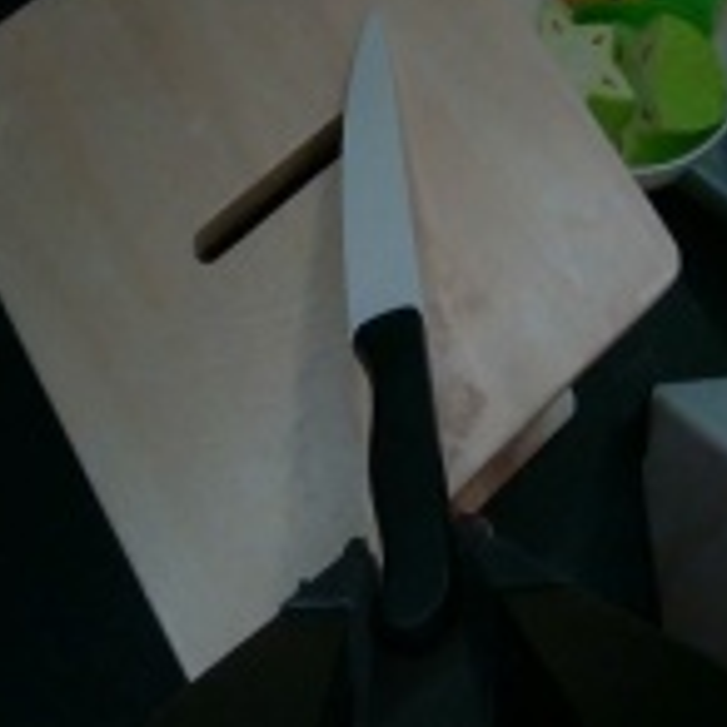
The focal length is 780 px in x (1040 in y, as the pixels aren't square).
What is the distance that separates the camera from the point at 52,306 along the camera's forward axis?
0.657 ft

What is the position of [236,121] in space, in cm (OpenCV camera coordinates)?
(-3.4, -4.9, 21.6)

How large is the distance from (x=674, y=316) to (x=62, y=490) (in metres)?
0.256

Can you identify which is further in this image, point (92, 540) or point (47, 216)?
point (92, 540)

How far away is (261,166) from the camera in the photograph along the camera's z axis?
0.213m

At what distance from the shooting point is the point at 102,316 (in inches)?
7.86

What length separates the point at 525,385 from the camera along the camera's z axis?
19.9cm

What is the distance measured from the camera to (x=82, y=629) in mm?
290

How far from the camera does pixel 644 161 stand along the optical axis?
1.061 ft

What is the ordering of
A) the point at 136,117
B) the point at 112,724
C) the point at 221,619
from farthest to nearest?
the point at 112,724
the point at 136,117
the point at 221,619

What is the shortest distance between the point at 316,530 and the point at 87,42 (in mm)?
122

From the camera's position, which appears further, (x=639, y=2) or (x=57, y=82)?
(x=639, y=2)

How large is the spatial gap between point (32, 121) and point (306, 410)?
0.096 m

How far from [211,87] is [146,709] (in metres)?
0.170

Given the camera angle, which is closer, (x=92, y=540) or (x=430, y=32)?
(x=430, y=32)

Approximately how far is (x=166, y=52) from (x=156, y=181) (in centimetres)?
3.0

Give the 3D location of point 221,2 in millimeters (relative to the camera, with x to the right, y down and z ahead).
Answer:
(-40, -76, 227)

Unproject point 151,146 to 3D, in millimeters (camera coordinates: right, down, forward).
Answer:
(-56, -43, 214)

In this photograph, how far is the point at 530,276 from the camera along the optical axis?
206 mm

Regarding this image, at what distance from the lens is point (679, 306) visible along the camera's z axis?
331mm

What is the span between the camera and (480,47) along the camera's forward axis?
0.223 m

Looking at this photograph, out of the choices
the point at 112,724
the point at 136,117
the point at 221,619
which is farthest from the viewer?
the point at 112,724

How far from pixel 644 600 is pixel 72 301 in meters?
0.224
